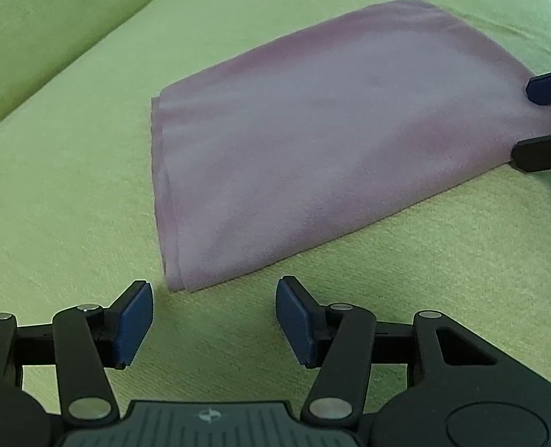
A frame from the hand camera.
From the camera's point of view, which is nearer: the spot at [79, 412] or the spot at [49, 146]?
The spot at [79, 412] is nearer.
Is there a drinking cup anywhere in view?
No, there isn't one.
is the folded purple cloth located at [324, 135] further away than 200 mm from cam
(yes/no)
Yes
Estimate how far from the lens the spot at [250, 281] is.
I'd say 192 mm.
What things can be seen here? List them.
Folded purple cloth, green surface, black gripper, dark tips at the right edge
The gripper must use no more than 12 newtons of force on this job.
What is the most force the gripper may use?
12 newtons
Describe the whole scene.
A plain, dull purple cloth lies folded on a light green surface. A black gripper with two dark fingers fills the bottom of the view, and more dark finger-like tips reach in from the right edge, close to the cloth.
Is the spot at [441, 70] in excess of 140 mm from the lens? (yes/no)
Yes
